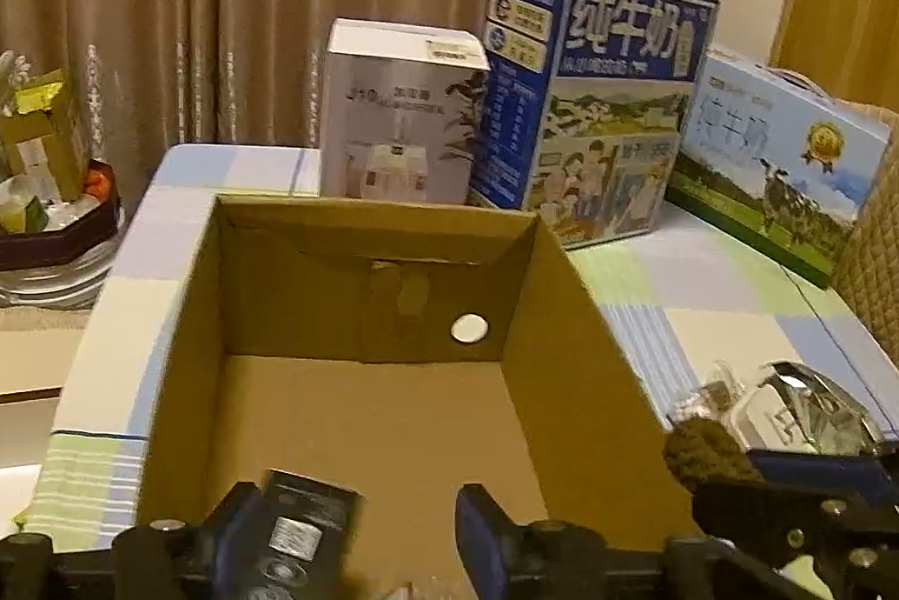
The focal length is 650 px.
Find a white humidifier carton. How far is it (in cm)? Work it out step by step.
Location: (401, 110)
Edge pixels: (319, 105), (480, 121)
Size in the image = √((480 - 319)² + (121 - 105)²) = 162 px
True size ≈ 13.6 cm
Depth = focal length × true size / size in the image = 650 × 13.6 / 162 = 54.6 cm
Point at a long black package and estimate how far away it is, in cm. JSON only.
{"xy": [294, 553], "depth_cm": 25.4}
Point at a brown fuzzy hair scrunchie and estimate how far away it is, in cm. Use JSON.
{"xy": [705, 454], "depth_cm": 17.3}
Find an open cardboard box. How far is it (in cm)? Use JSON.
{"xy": [380, 294], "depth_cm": 43.0}
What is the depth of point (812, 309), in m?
0.599
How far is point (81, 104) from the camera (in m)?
1.474
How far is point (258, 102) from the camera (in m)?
1.508
